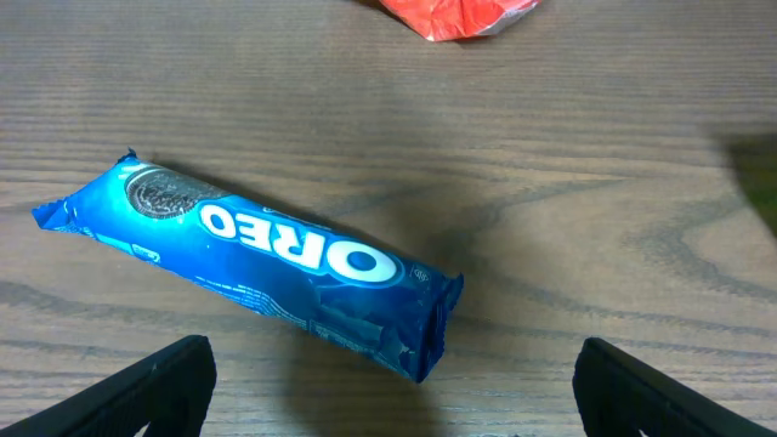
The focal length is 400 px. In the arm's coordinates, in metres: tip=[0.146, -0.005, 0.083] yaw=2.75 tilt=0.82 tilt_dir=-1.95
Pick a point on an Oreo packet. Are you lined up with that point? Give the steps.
Oreo packet: at (370, 299)
Spot straight below the gripper: (389, 362)
Offset right in the image ≈ -0.008 m
Offset up in the image ≈ 0.024 m
Image right, in the arm's axes = (cos(yaw), sin(yaw)) = (cos(2.75), sin(2.75)) = (-0.924, 0.382)
Image up, in the arm's axes = (-sin(yaw), cos(yaw)) = (-0.382, -0.924)
Move = offset right × image right + offset up × image up = -0.008 × (-0.924, 0.382) + 0.024 × (-0.382, -0.924) = (-0.002, -0.025) m
Goal = tip + move = (0.146, -0.005) + (-0.002, -0.025) = (0.144, -0.030) m
Length of the move = √((-0.002)² + (-0.025)²) = 0.025 m
Lined up (within 0.02 m)? 0.025 ≥ 0.02, so no
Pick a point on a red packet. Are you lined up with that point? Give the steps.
Red packet: at (446, 20)
Spot straight below the gripper: (389, 362)
Offset right in the image ≈ 0.032 m
Offset up in the image ≈ 0.195 m
Image right, in the arm's axes = (cos(yaw), sin(yaw)) = (cos(2.75), sin(2.75)) = (-0.924, 0.382)
Image up, in the arm's axes = (-sin(yaw), cos(yaw)) = (-0.382, -0.924)
Move = offset right × image right + offset up × image up = 0.032 × (-0.924, 0.382) + 0.195 × (-0.382, -0.924) = (-0.104, -0.168) m
Goal = tip + move = (0.146, -0.005) + (-0.104, -0.168) = (0.042, -0.173) m
Length of the move = √((-0.104)² + (-0.168)²) = 0.198 m
Lined up (within 0.02 m)? 0.198 ≥ 0.02, so no
